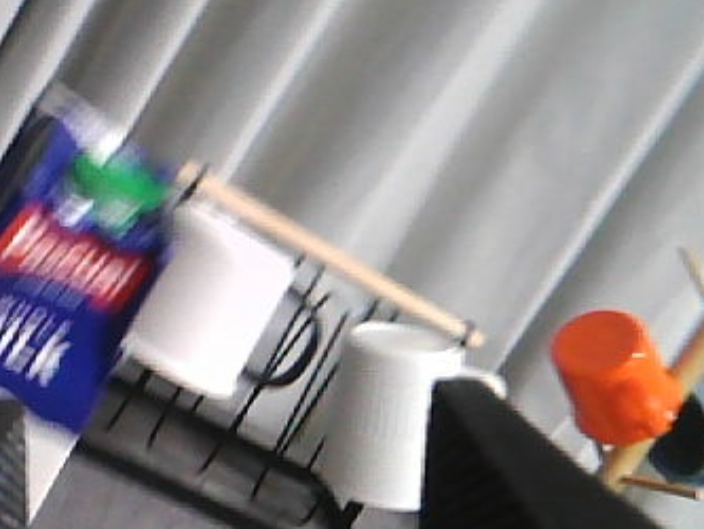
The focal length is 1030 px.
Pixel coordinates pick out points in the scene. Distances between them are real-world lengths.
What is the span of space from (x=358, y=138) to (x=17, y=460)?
73.1cm

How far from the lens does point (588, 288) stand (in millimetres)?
904

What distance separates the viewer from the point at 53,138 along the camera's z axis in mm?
363

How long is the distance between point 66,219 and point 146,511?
0.31 m

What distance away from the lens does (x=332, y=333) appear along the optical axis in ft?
2.29

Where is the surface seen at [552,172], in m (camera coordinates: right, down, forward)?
(0.162, -0.075, 0.860)

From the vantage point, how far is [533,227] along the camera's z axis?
2.852ft

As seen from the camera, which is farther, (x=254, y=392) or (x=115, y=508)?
(x=254, y=392)

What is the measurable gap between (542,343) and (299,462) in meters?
0.25

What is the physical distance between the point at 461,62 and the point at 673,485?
1.162 feet

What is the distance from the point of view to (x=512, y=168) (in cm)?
85.5

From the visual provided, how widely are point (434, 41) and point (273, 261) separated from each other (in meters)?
0.29

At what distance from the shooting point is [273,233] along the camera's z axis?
680 mm

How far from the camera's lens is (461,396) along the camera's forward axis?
11.2cm

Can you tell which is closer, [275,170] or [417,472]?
[417,472]

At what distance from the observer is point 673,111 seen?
0.86 meters

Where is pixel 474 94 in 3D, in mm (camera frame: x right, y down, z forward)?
(99, -138, 847)

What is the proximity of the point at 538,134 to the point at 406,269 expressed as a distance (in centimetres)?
15.5

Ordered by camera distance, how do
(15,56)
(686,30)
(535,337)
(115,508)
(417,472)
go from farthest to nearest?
(535,337) → (686,30) → (15,56) → (417,472) → (115,508)

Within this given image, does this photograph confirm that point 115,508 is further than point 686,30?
No

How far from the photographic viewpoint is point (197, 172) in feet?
2.16

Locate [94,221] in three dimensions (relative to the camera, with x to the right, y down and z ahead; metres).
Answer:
(-0.089, -0.015, 0.353)

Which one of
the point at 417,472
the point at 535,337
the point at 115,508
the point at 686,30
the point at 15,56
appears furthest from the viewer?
the point at 535,337
